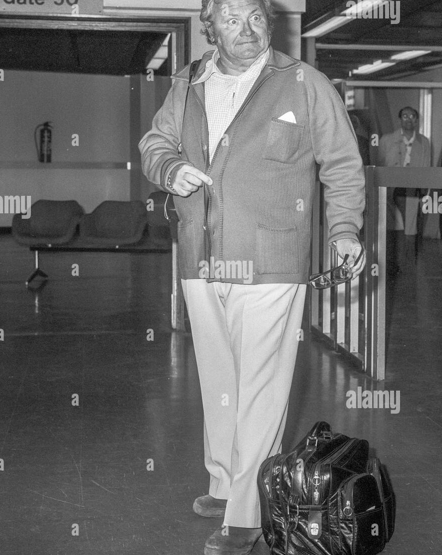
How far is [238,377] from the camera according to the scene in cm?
255

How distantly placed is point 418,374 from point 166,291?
3.88m

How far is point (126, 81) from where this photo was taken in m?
16.8

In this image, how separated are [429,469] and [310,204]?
126 cm

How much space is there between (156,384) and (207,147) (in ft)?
7.57

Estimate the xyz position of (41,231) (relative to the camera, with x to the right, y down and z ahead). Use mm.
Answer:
(-1658, -424, 8206)

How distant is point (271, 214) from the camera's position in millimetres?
2448

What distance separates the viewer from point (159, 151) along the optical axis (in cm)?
257

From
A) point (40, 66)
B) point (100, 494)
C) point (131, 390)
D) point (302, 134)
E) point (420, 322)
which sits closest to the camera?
point (302, 134)

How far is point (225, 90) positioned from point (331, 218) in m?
0.47

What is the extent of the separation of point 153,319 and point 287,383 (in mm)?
4193

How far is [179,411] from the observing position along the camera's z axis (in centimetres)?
408

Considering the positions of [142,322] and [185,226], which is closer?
[185,226]

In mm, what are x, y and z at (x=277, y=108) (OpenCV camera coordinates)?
(155, -464, 2436)

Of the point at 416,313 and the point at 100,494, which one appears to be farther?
the point at 416,313

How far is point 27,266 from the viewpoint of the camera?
1018 centimetres

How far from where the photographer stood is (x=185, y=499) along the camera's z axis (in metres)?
2.93

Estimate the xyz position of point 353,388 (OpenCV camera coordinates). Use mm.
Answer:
(677, 567, 4499)

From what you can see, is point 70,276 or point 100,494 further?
point 70,276

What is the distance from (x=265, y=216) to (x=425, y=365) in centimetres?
282

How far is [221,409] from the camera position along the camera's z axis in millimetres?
2655

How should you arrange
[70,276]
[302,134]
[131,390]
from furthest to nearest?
[70,276] > [131,390] > [302,134]

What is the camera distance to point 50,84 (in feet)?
54.5
